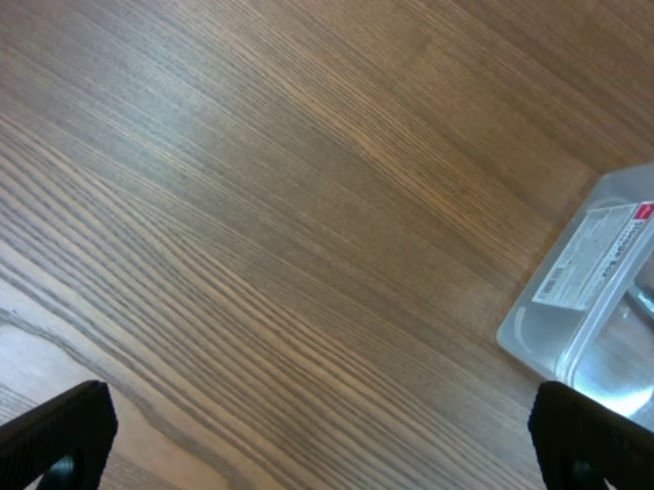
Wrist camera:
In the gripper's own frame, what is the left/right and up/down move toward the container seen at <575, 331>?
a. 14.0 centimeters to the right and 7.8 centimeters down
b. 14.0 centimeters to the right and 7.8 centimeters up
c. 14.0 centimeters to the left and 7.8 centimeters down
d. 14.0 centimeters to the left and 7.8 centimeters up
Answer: a. 14.0 centimeters to the right and 7.8 centimeters down
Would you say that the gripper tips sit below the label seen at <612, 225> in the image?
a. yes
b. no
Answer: a. yes
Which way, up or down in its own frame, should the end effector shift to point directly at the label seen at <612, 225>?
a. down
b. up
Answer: a. down
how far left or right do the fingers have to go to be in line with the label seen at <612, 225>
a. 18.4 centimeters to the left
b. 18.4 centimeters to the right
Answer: b. 18.4 centimeters to the right
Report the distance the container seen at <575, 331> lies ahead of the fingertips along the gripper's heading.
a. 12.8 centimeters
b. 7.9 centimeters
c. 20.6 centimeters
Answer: a. 12.8 centimeters
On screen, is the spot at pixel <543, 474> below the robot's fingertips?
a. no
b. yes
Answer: b. yes
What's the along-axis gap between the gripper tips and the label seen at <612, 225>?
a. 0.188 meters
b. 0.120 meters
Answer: a. 0.188 meters
